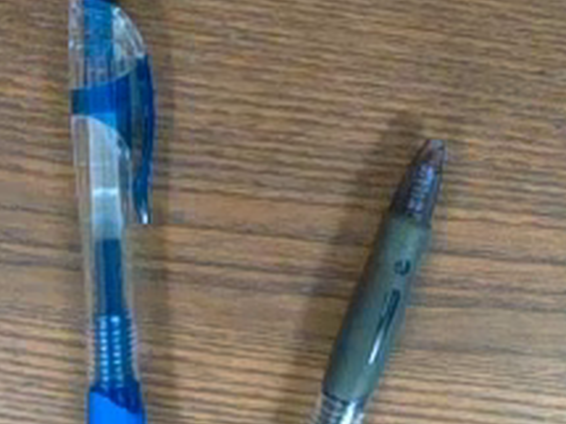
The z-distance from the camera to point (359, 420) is 17.9 centimeters.
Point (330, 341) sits 18.5 centimeters from the camera.
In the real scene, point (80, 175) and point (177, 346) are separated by 4.2 centimeters, point to point.
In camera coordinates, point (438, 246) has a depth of 18.3 centimeters.
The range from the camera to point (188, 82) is 18.1 centimeters.
